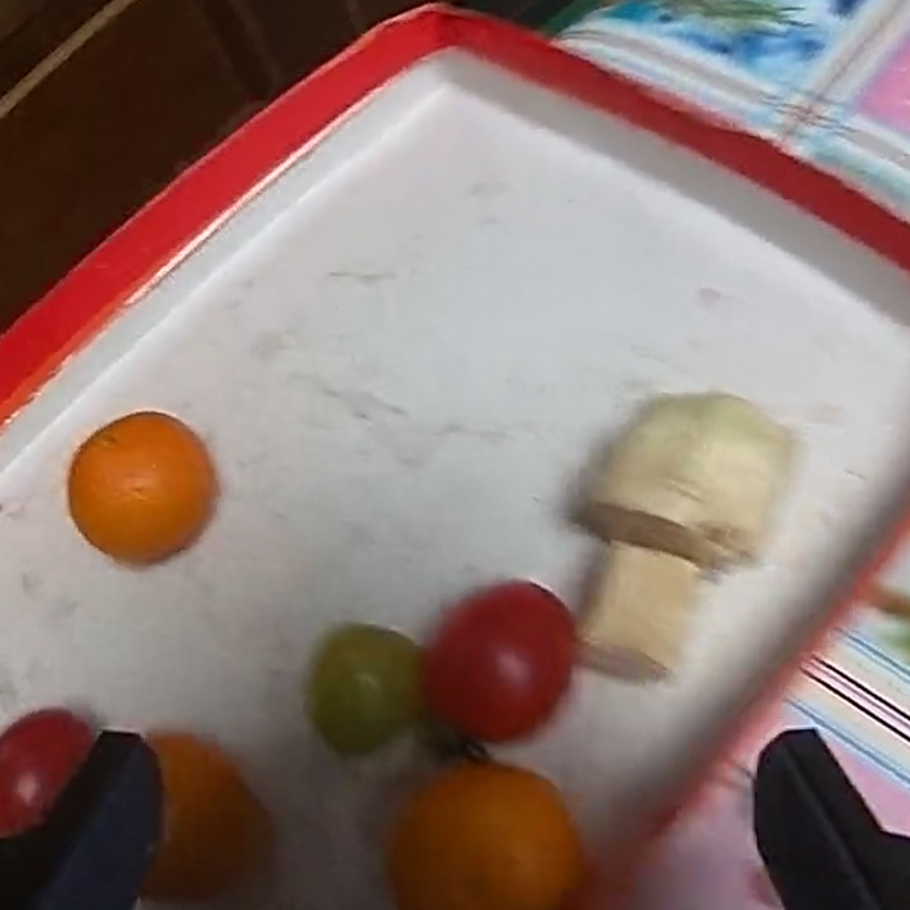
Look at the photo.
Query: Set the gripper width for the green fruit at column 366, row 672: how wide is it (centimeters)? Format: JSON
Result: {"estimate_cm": 2.2}
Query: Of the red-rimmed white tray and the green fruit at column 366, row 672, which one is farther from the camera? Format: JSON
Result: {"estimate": "red-rimmed white tray"}
